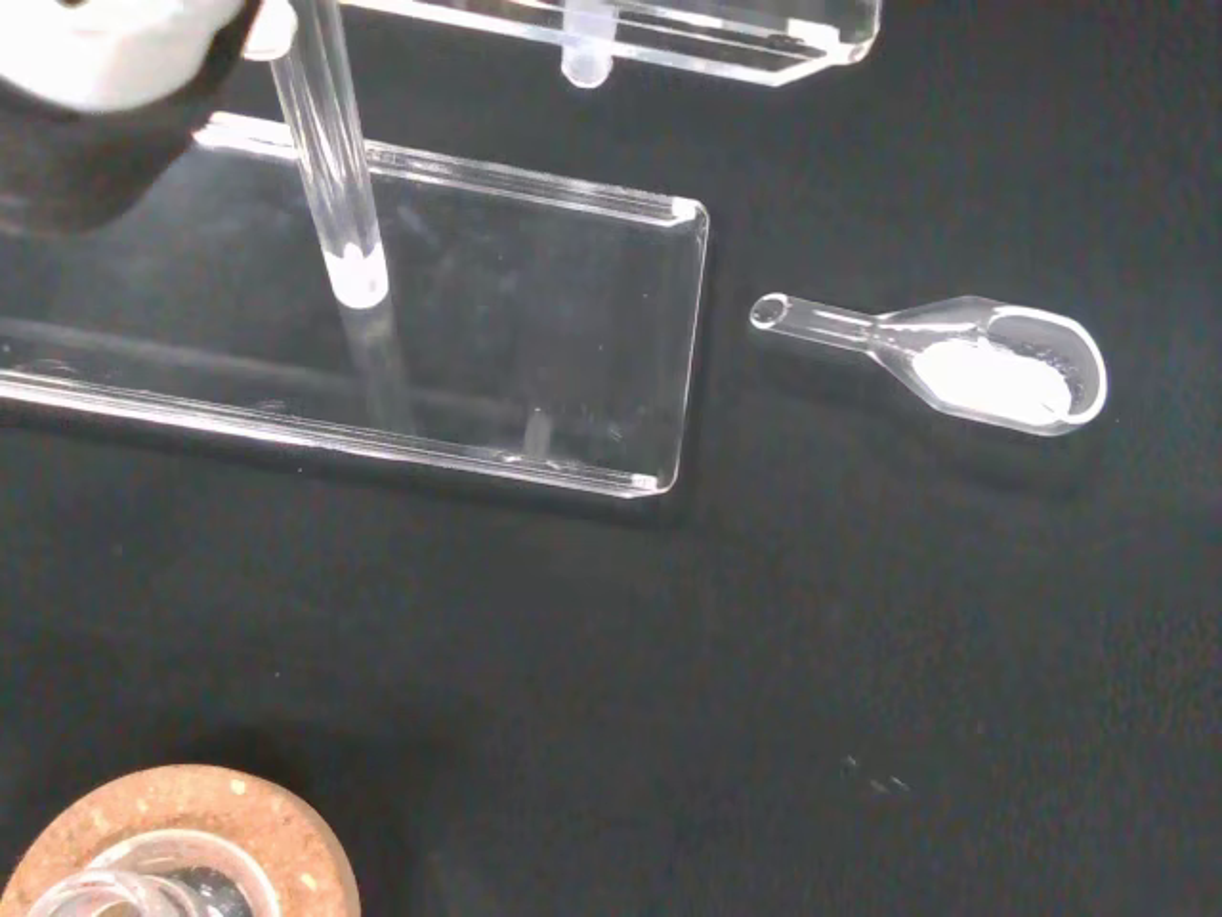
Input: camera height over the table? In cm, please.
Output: 31.9
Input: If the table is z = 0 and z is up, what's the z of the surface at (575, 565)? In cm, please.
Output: 0.0
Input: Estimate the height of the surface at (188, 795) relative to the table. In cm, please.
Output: 2.5
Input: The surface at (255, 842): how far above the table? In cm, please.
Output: 2.7
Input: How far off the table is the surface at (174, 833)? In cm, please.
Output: 3.0
